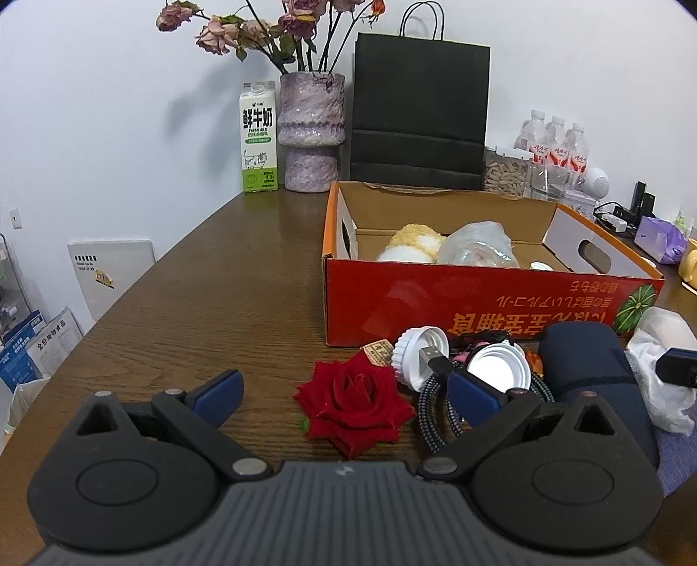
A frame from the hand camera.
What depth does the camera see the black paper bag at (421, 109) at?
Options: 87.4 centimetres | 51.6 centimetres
51.6 centimetres
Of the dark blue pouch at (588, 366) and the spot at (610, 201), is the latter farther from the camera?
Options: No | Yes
Yes
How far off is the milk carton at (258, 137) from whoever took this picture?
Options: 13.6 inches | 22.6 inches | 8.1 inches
22.6 inches
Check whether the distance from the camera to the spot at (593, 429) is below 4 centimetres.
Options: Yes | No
No
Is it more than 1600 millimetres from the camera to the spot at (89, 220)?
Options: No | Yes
No
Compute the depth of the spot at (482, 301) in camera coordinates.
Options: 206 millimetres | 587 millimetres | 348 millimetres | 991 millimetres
206 millimetres
